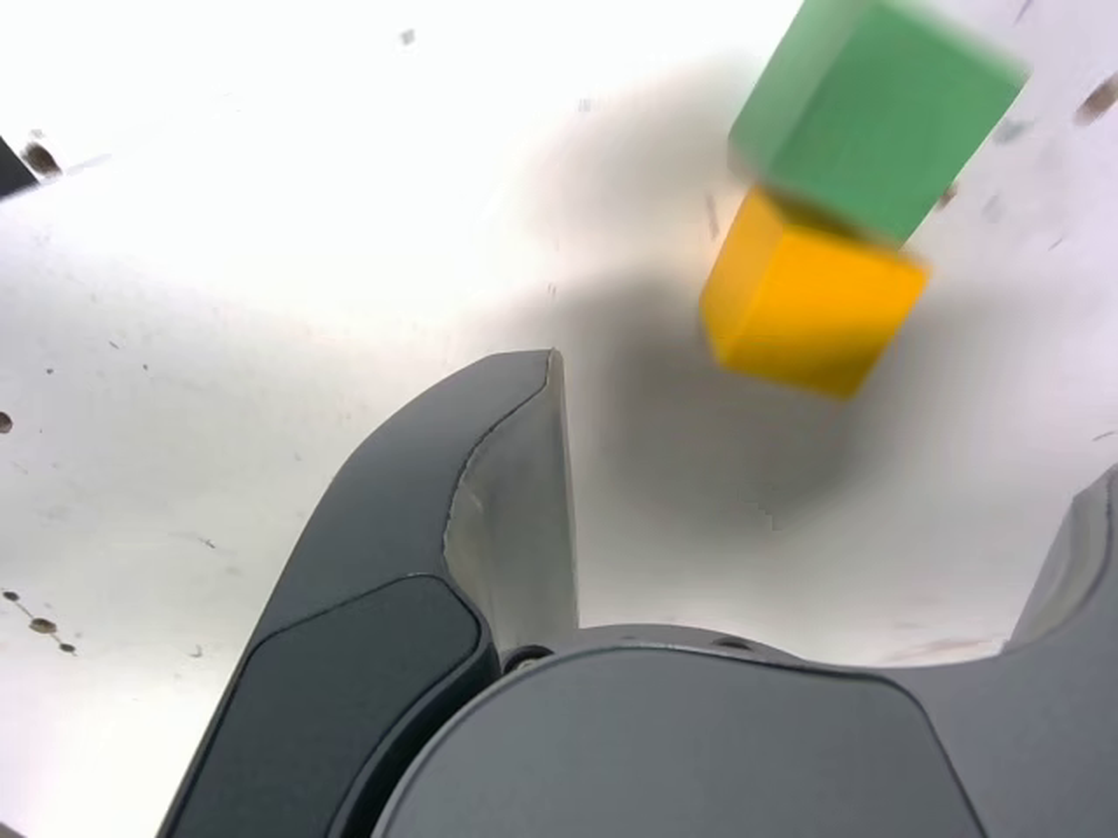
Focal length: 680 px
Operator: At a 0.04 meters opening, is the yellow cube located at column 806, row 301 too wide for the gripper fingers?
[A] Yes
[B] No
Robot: A
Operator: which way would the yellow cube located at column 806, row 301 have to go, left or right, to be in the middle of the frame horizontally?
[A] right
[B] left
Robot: B
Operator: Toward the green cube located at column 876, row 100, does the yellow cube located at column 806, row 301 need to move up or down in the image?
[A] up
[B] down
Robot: A
